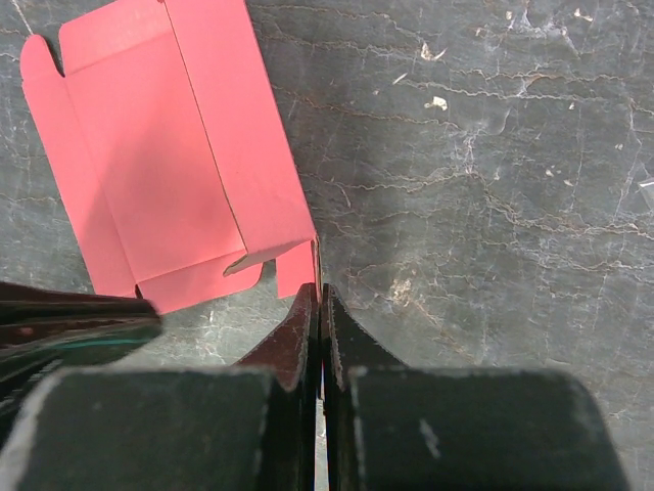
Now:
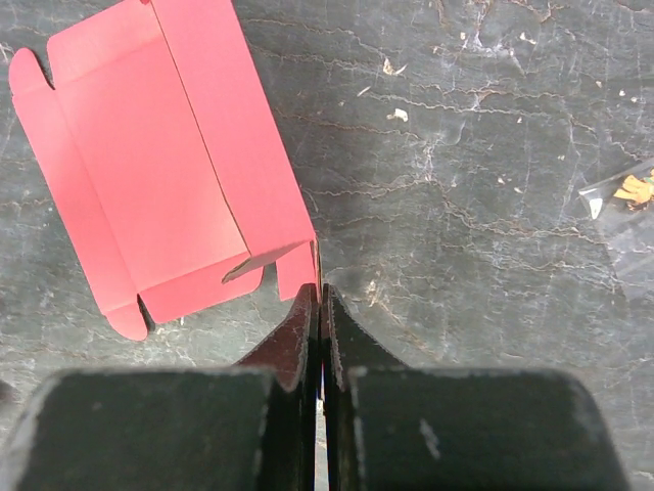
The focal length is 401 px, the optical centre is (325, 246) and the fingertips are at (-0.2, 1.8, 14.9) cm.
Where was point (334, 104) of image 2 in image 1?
[368, 93]
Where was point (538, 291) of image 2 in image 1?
[589, 292]
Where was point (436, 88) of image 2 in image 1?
[479, 73]
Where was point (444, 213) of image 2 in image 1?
[485, 208]
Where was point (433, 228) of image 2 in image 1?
[474, 224]
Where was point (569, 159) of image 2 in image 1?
[629, 148]
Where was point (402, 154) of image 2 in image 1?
[440, 146]
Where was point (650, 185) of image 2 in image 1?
out of view
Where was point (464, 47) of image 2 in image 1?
[510, 28]
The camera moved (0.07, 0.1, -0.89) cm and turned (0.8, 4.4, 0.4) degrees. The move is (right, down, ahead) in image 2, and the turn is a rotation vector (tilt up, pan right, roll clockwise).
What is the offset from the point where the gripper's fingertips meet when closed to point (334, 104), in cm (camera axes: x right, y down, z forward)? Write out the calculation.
Match in image 1: (368, 93)
Lens distortion: small
Corrected for the turn = (368, 93) rotated by (-0.8, -4.4, -0.4) degrees = (336, 100)
Parallax in y = 100 - 104 = -4 px, too small to triangulate
Depth by eye ~ 21.1 cm
Right of the camera = (x - centre x) * depth / focal length = (334 - 325) * 21.1 / 401 = 0.5 cm
Down from the camera = (y - centre y) * depth / focal length = (104 - 246) * 21.1 / 401 = -7.5 cm
Offset = (right, down, depth) - fingertips = (0.5, -7.5, 21.1) - (-0.2, 1.8, 14.9) = (0.7, -9.3, 6.2) cm
Is that point where the fingertips would close? no
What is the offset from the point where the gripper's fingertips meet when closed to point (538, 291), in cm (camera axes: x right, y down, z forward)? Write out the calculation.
Match in image 1: (589, 292)
Lens distortion: small
Corrected for the turn = (589, 292) rotated by (-0.8, -4.4, -0.4) degrees = (548, 294)
Parallax in x = 548 - 538 = 10 px
Pixels from centre = 548 - 325 = 223 px
Depth = (focal length * move right - pixels from centre * move ahead) / parallax = (401 * 0.07 - 223 * (-0.89)) / 10 = (28.07 - (-198.47)) / 10 = 226.54 / 10 = 22.7 cm
Right of the camera = (x - centre x) * depth / focal length = (538 - 325) * 22.7 / 401 = 12.1 cm
Down from the camera = (y - centre y) * depth / focal length = (291 - 246) * 22.7 / 401 = 2.5 cm
Offset = (right, down, depth) - fingertips = (12.1, 2.5, 22.7) - (-0.2, 1.8, 14.9) = (12.3, 0.7, 7.8) cm
Is that point where the fingertips would close? no
